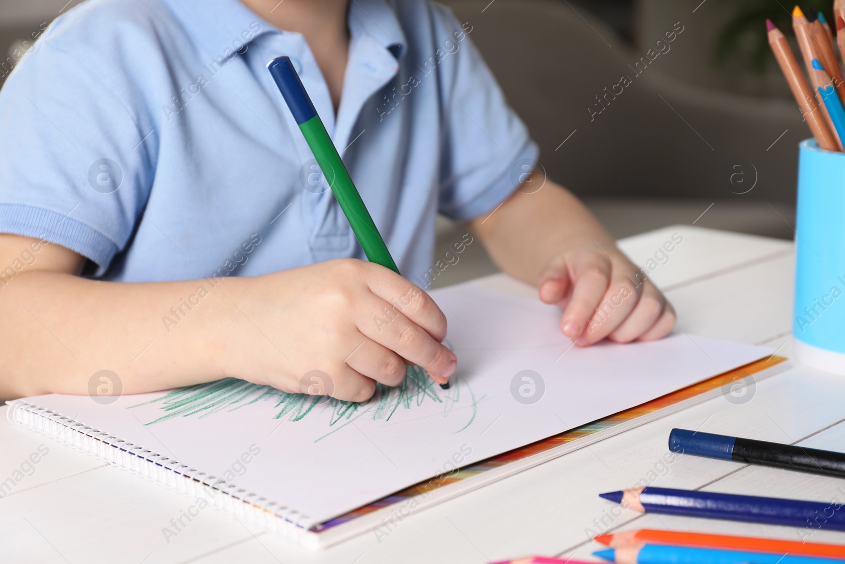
The orange colored pencil at (804, 37) is how far from the camera? Measure in cm. Digits only.
61.2
What distance is there between the spiral sketchbook at (386, 431) and the orange colored pencil at (804, 37)? Measure in cm. Digits only.
28.1
What depth would a depth sensor at the camera report for the spiral binding wire? Measure in cm. Digits only.
52.1
Camera-to-spiral sketchbook range? Measure in cm. Digits only.
55.8
